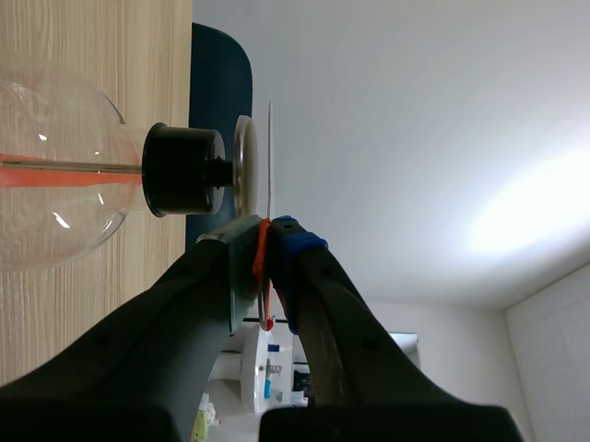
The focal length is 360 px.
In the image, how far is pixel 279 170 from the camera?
1420mm

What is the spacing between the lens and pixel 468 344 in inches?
97.23

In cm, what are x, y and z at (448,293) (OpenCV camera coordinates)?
(97.0, 48.9, 235.4)

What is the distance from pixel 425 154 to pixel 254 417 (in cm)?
183.9

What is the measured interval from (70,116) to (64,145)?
13 millimetres

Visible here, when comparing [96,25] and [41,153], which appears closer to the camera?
[41,153]

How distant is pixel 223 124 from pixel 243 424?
2.097 m

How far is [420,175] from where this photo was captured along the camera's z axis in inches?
55.11

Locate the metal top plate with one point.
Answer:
(244, 161)

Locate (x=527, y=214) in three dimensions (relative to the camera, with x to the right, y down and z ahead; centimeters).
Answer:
(99.5, -2.0, 156.4)

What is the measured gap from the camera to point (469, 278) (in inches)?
84.83

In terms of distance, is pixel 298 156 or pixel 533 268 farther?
pixel 533 268

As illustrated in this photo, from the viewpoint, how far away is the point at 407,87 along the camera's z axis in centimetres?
107.1

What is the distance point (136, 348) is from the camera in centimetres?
6.3

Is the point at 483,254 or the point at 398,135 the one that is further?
the point at 483,254

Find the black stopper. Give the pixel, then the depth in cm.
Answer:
(184, 170), 13.3 cm

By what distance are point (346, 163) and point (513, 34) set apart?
644mm

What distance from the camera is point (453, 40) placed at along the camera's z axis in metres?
0.937

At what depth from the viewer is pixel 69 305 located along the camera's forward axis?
0.911 ft
